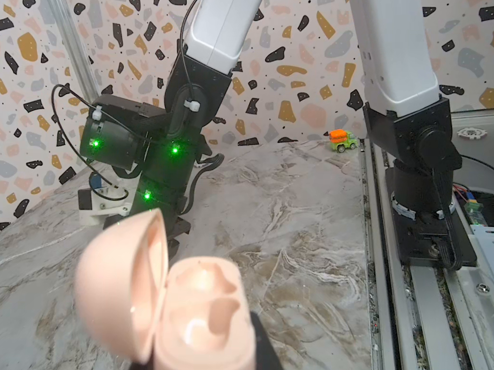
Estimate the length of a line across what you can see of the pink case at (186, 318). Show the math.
Physical size ~ 2.8 cm
Edge pixels: (134, 360), (240, 276)
Apparent size = sqrt((240 - 134)**2 + (360 - 276)**2) = 135 px
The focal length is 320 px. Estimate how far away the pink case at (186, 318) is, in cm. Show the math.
Depth = focal length * physical size / apparent size = 320 * 2.8 / 135 = 6.6 cm
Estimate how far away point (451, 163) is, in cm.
36.6
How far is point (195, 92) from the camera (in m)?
0.319
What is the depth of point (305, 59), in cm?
72.0
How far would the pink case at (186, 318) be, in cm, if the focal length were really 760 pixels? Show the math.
Depth = focal length * physical size / apparent size = 760 * 2.8 / 135 = 15.8 cm
